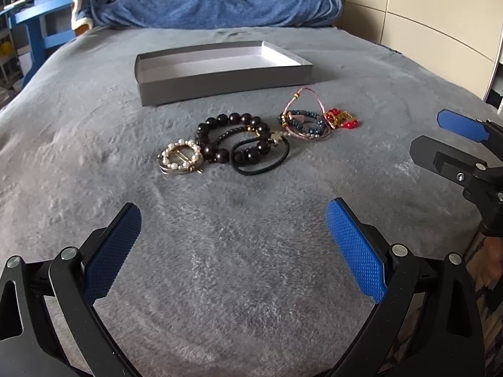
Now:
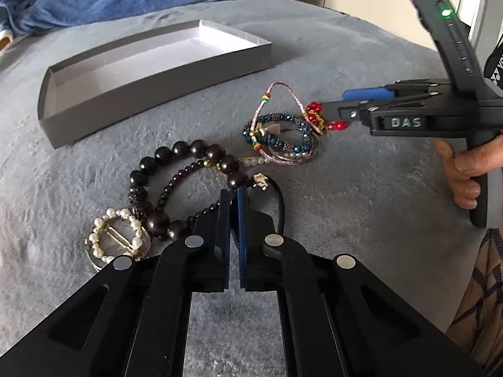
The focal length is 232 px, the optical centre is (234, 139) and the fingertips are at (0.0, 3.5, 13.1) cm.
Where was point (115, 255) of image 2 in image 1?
[178, 164]
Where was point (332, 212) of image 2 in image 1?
[324, 168]
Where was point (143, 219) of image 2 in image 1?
[202, 147]
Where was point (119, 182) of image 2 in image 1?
[189, 130]
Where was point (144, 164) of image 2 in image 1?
[209, 121]
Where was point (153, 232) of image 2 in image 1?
[207, 155]
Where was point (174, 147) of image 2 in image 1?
[230, 116]
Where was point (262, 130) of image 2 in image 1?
[290, 116]
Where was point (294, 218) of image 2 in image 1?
[296, 165]
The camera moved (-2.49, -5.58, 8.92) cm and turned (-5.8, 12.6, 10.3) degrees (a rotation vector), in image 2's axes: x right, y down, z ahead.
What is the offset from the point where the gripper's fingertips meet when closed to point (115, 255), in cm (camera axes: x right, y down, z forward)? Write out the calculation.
Match in image 1: (178, 164)
Lens distortion: too large to triangulate
Depth ≈ 11.8 cm
Right of the camera ≈ -7.5 cm
Down from the camera ≈ 7.3 cm
Offset = (right, down, depth) - fingertips = (-7.5, 7.3, 11.8) - (0.0, 3.5, 13.1) = (-7.5, 3.8, -1.3) cm
Would closing now pinch that exact spot? no
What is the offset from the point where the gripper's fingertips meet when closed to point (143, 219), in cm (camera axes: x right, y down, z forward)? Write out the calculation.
Match in image 1: (202, 147)
Lens distortion: too large to triangulate
Depth ≈ 13.3 cm
Right of the camera ≈ -5.8 cm
Down from the camera ≈ 5.1 cm
Offset = (right, down, depth) - fingertips = (-5.8, 5.1, 13.3) - (0.0, 3.5, 13.1) = (-5.8, 1.6, 0.2) cm
Would closing now pinch that exact spot? no
